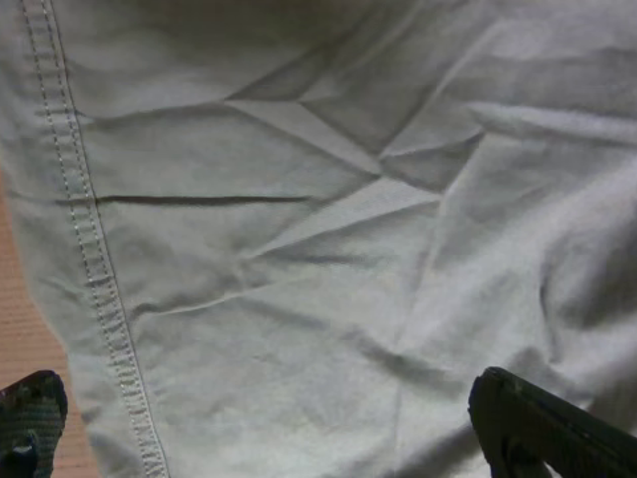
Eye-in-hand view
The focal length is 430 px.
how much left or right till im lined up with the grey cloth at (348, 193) Right 3.4 cm.
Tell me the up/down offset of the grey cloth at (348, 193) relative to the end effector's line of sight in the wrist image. Up 0.9 cm.
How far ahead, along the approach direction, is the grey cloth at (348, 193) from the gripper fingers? 10.5 cm.
